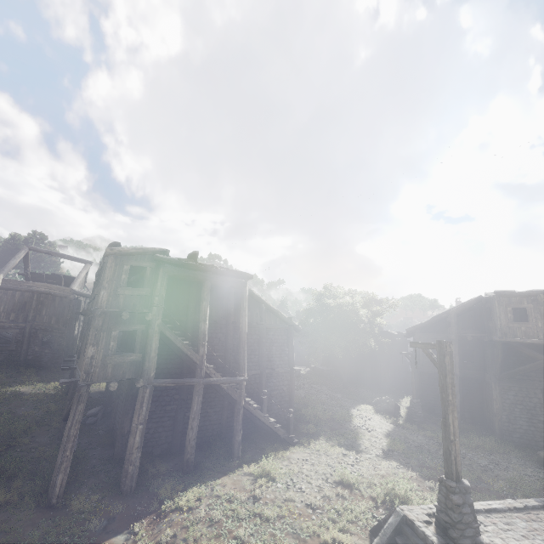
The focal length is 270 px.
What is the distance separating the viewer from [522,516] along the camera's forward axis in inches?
309

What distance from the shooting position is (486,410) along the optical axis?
2030 cm

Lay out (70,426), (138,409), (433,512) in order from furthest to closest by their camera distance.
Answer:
(138,409) → (70,426) → (433,512)

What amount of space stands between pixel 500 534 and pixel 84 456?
14.9 metres

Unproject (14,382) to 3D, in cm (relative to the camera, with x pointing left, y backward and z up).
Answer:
(1642, -1731, -701)

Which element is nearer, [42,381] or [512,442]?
[512,442]

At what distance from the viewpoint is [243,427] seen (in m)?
16.0

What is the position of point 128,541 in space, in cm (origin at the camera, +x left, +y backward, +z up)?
(445, -845, -839)

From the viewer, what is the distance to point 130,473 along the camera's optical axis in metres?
10.6

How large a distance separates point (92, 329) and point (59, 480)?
5.20 metres

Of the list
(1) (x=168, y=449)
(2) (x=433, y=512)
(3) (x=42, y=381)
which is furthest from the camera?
(3) (x=42, y=381)

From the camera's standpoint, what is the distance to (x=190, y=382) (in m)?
12.6

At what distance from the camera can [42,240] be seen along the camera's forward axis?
58.9 m

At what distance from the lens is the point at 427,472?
1291 centimetres

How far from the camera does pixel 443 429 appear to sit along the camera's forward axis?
752 cm

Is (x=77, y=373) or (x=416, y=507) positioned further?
(x=77, y=373)

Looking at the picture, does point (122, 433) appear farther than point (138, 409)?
Yes

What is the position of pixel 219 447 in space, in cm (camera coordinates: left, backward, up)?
(281, -1460, -942)

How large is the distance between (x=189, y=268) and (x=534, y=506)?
15.4 m

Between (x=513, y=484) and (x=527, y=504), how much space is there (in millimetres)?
6006

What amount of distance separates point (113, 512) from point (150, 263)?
9.28 meters

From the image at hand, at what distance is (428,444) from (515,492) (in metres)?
5.14

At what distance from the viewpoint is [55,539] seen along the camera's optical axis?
813 centimetres
